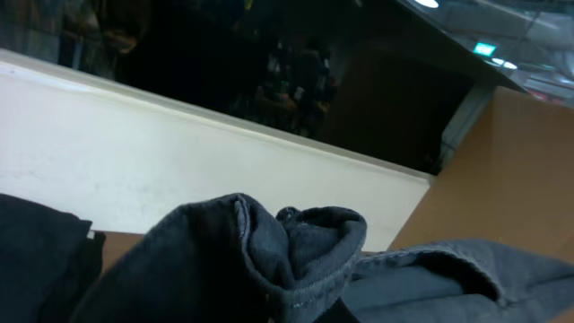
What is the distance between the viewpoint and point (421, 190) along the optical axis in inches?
44.33

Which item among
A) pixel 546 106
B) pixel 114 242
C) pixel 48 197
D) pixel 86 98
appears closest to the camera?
pixel 86 98

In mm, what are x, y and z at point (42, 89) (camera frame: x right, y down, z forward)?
(-477, -140, 556)

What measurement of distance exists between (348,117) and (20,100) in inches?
30.65

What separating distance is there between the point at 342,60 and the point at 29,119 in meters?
0.73

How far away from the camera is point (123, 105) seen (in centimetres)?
61.9

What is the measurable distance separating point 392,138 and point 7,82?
0.99m

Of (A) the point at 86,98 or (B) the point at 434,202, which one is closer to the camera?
(A) the point at 86,98

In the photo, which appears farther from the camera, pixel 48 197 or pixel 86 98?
pixel 48 197

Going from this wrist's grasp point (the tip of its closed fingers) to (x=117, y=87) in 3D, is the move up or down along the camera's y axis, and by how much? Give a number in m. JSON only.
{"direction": "up", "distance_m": 0.195}

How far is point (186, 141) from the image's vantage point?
0.70 m

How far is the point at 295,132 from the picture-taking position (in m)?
0.87

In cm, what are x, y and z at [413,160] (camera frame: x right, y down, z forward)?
(46.0, -0.6, 108.3)

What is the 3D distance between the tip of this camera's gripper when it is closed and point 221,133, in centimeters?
66.2

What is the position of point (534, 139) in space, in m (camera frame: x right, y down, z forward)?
(0.726, -0.066, 0.855)

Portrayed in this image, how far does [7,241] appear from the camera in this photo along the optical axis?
0.56 metres

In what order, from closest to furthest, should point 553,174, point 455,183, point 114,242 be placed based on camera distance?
1. point 114,242
2. point 553,174
3. point 455,183

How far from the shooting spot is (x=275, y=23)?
70.8cm

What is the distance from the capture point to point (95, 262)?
0.64 m

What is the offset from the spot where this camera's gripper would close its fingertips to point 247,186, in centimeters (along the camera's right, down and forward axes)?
(-12.0, 3.5, 73.8)

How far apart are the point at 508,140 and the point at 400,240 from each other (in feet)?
1.74

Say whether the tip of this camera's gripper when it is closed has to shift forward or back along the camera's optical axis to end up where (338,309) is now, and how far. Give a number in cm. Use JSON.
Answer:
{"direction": "back", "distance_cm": 3.3}

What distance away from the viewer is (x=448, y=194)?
1050 mm

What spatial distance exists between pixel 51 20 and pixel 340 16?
63.5 centimetres

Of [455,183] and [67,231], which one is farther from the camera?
[455,183]

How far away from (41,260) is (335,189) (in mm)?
755

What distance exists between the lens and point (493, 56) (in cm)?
96.9
